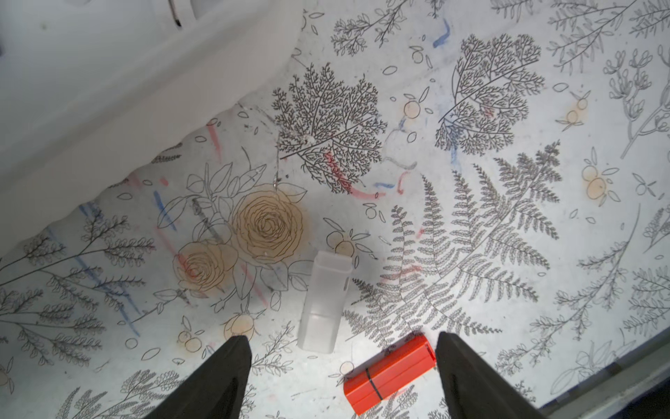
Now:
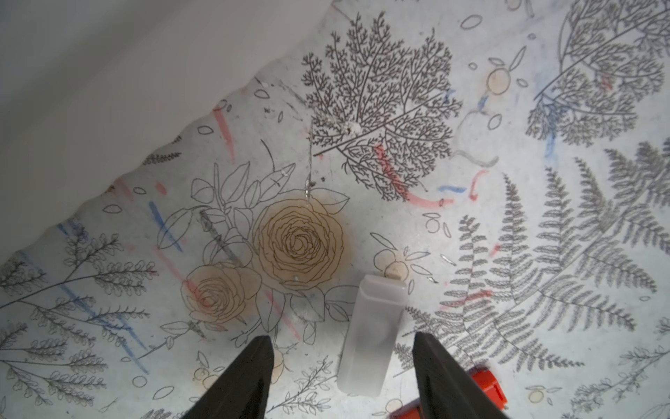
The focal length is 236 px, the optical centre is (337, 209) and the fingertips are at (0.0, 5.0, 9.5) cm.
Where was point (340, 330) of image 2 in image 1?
[300, 298]
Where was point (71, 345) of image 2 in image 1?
[77, 309]
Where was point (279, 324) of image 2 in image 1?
[251, 293]
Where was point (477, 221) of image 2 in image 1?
[404, 210]
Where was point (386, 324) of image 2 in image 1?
[338, 294]
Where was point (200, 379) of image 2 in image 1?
[183, 341]
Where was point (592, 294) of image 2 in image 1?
[500, 270]
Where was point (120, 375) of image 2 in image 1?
[115, 337]
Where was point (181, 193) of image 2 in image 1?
[179, 185]
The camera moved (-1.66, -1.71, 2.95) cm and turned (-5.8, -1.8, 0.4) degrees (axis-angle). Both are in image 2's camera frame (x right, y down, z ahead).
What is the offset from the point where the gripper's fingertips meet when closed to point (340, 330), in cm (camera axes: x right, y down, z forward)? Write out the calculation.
Same point in image 1: (300, 298)
Lens distortion: small
With the camera's turn undone = (300, 298) rotated by (5.8, 1.8, -0.4) degrees = (309, 272)
Parallax in y = 272 − 330 = -58 px
Pixels from centre = 272 − 209 = 63 px
Depth = (focal length × move down − pixels from centre × move ahead) ÷ parallax = (236 × (-1.71) − 63 × 2.95) ÷ (-58) = (-403.56 − 185.85) ÷ (-58) = -589.41 ÷ (-58) = 10.2 cm
Right of the camera ≈ 0.1 cm
Down from the camera ≈ 4.9 cm
From the fingertips = (right, down, depth) − fingertips = (0.1, 4.9, 10.2) − (0.0, 5.0, 9.5) = (0.1, -0.1, 0.7) cm
Would closing now pinch that exact spot? maybe
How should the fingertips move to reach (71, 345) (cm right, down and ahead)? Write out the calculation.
Same point in image 1: (77, 309)
Lens distortion: small
With the camera's turn undone = (77, 309) rotated by (5.8, 1.8, -0.4) degrees = (102, 281)
Parallax in y = 281 − 345 = -64 px
Pixels from centre = 281 − 209 = 72 px
Depth = (focal length × move down − pixels from centre × move ahead) ÷ parallax = (236 × (-1.71) − 72 × 2.95) ÷ (-64) = (-403.56 − 212.4) ÷ (-64) = -615.96 ÷ (-64) = 9.6 cm
Right of the camera ≈ -10.9 cm
Down from the camera ≈ 5.2 cm
From the fingertips = (right, down, depth) − fingertips = (-10.9, 5.2, 9.6) − (0.0, 5.0, 9.5) = (-10.9, 0.2, 0.1) cm
Would closing now pinch that exact spot? no
